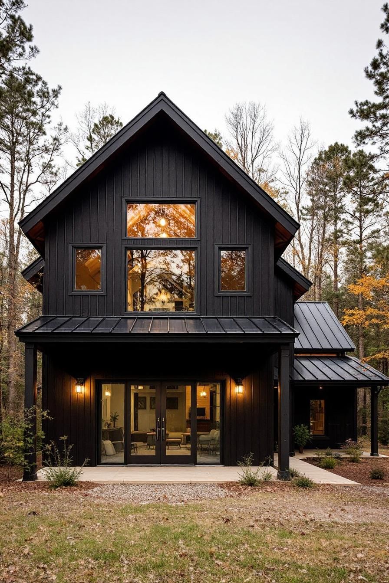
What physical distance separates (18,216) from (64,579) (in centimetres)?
1687

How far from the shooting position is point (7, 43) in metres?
9.10

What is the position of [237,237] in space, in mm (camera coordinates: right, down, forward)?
(1100, -1376, 11492)

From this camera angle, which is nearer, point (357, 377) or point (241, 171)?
point (241, 171)

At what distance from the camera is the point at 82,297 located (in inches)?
438

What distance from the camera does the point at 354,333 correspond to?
26.5 metres

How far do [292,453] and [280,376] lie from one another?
191 inches

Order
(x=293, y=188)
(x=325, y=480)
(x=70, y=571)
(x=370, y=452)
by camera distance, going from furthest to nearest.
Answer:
1. (x=293, y=188)
2. (x=370, y=452)
3. (x=325, y=480)
4. (x=70, y=571)

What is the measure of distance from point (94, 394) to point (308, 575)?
728 centimetres

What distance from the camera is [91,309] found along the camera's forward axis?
1111cm

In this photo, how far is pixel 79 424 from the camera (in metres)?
11.1

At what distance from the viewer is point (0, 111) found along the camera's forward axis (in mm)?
13430

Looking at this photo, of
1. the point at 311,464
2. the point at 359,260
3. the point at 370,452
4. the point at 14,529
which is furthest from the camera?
the point at 359,260

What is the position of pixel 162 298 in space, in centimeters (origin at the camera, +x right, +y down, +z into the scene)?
(-81, 18, 1127)

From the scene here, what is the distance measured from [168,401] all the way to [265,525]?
16.7ft

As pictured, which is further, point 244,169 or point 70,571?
point 244,169

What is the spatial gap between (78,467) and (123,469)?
108 centimetres

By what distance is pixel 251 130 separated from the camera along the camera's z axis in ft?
77.3

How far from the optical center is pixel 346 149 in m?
23.2

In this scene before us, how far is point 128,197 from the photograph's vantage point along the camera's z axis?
1139 cm

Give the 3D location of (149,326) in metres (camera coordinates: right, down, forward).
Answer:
(-1.02, 0.81, 10.36)

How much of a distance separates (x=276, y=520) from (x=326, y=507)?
1415 mm

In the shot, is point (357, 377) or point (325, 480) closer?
point (325, 480)
